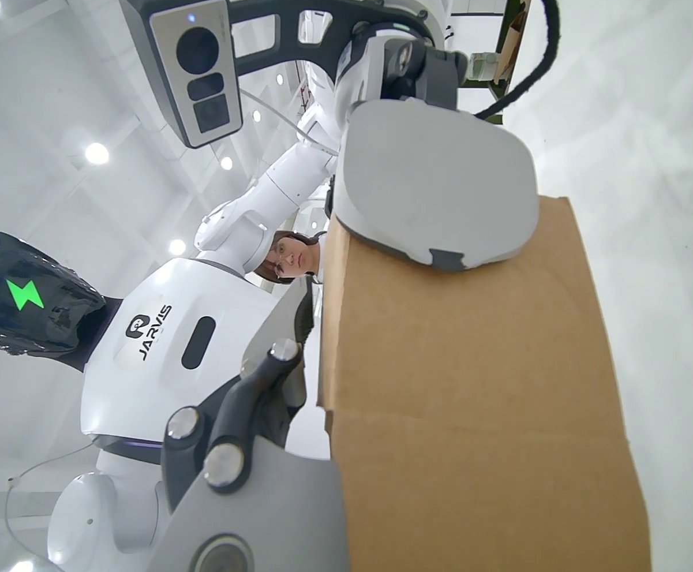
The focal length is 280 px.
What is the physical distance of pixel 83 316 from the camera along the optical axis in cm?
42.3

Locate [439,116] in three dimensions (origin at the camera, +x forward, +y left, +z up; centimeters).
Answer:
(7.9, -2.8, 5.1)

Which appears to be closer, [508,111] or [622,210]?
[622,210]

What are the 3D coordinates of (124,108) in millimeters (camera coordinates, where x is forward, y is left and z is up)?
(3494, 3098, 2474)

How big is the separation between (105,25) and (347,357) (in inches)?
209.06

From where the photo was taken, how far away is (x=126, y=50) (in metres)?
3.19

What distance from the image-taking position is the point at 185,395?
0.33 metres

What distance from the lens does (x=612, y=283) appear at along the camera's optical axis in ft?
0.78

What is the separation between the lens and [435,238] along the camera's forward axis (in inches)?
2.71

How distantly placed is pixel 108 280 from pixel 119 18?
11.281 feet

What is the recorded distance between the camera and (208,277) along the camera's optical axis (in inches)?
15.61

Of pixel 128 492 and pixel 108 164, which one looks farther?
pixel 108 164

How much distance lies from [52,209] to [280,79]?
4972 mm

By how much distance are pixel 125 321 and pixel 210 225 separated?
0.21 m

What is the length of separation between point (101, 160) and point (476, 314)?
4.85m

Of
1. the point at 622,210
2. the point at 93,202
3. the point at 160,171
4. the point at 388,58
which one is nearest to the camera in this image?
the point at 388,58

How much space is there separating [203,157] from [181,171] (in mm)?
490

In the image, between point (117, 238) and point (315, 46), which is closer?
point (315, 46)

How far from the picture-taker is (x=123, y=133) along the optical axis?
350.4 centimetres

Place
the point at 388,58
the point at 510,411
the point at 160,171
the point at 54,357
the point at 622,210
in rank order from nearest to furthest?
the point at 510,411 → the point at 388,58 → the point at 622,210 → the point at 54,357 → the point at 160,171

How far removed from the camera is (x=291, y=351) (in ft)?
0.28

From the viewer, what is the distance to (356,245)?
76 millimetres

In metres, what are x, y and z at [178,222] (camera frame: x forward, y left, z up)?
(4.212, 2.659, 0.997)
